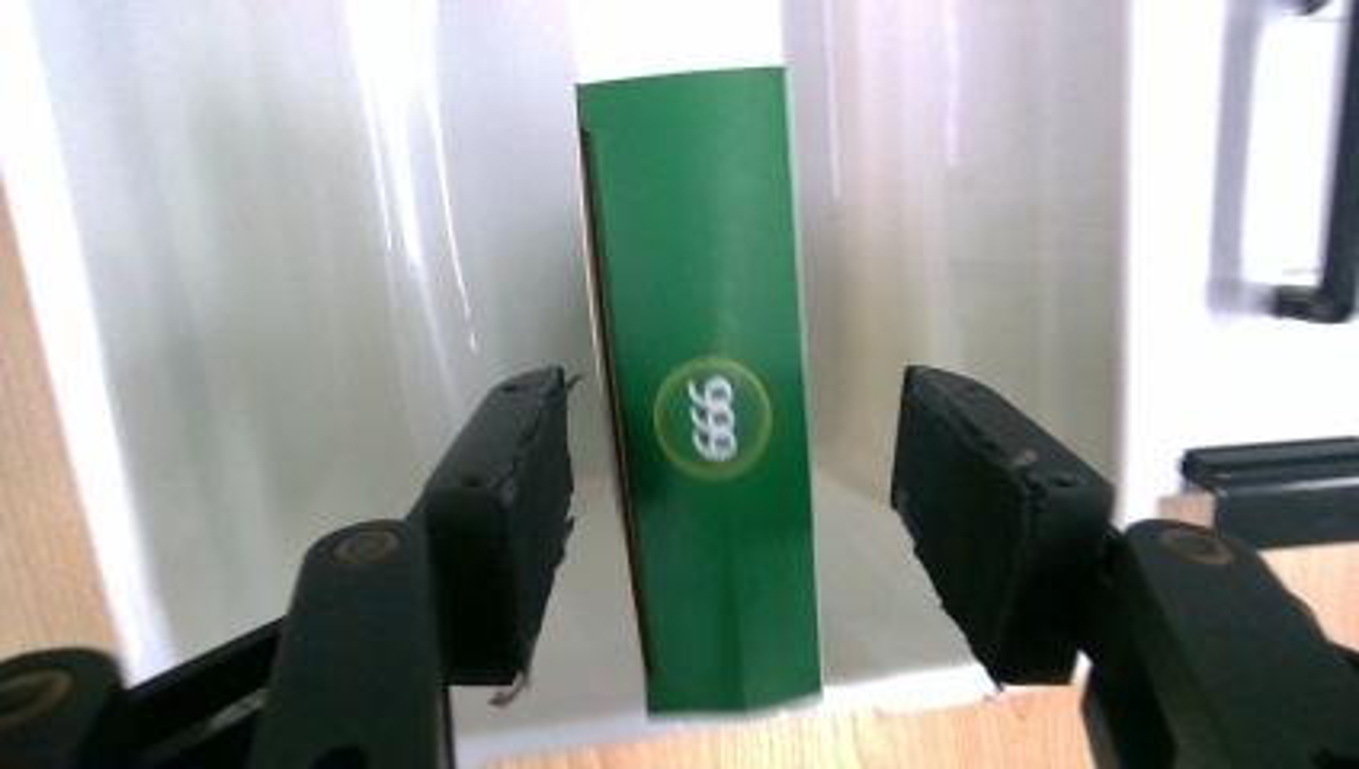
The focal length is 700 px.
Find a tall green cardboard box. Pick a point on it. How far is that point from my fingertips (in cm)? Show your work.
Where the fingertips would meet: at (733, 424), depth ≈ 11.2 cm
Tall green cardboard box: at (687, 110), depth ≈ 9.0 cm
Forward = object depth − fingertip depth = 9.0 − 11.2 = -2.2 cm
Right of the fingertips ≈ -0.8 cm
Down from the fingertips ≈ -4.2 cm
Straight-line distance = √(forward² + right² + down²) = √((-2.2)² + (-0.8)² + (-4.2)²) = 4.8 cm
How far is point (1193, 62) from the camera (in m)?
0.21
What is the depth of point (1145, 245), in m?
0.22
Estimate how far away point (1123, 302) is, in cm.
22.4
